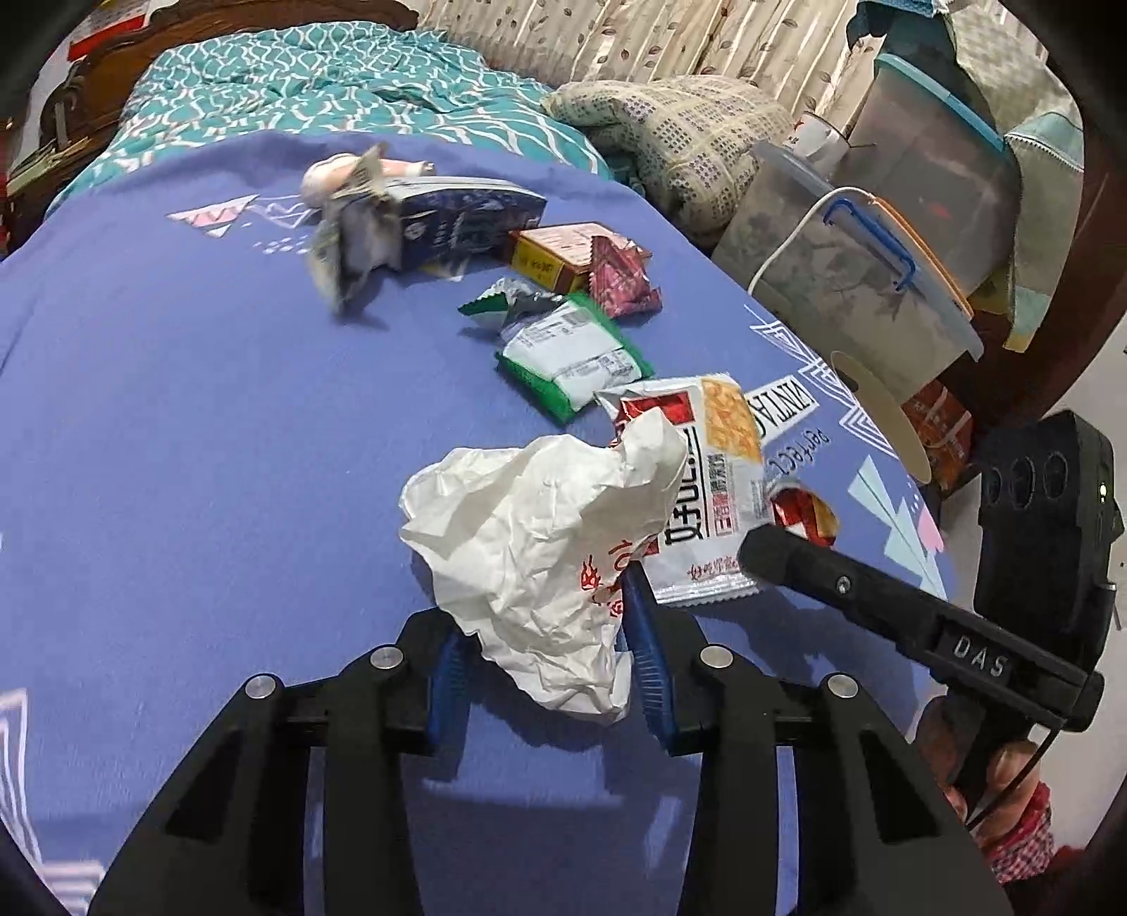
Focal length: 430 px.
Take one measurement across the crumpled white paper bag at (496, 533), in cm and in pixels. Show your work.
Actual size ≈ 5.6 cm
Endpoints: (404, 511), (625, 566)
Apparent size = √((625 - 404)² + (566 - 511)²) = 228 px
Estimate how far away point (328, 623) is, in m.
0.106
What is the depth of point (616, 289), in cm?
24.4
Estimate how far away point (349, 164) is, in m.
0.230
